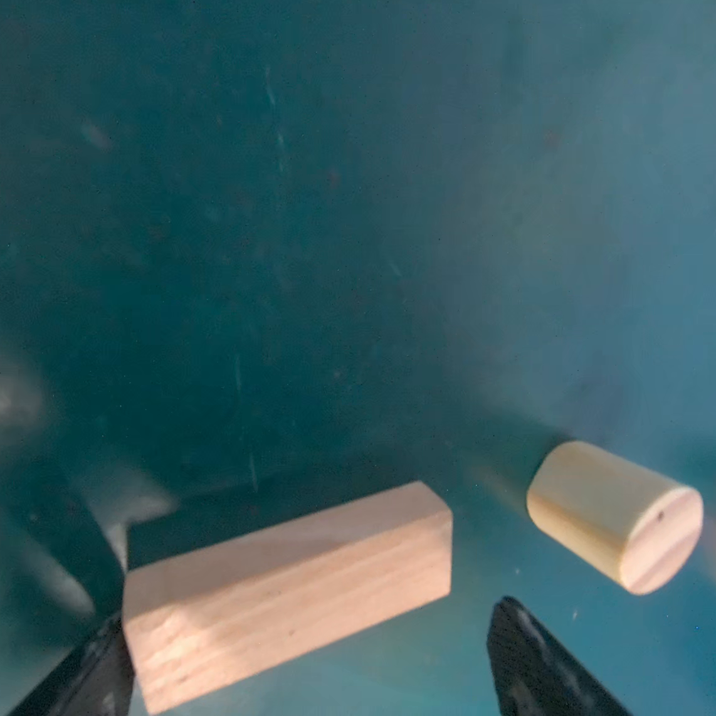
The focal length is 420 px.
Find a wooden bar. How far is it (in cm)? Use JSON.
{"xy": [240, 604], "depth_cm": 8.2}
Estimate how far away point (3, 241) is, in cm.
6.9
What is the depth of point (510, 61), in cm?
9.1
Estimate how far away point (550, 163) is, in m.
0.101
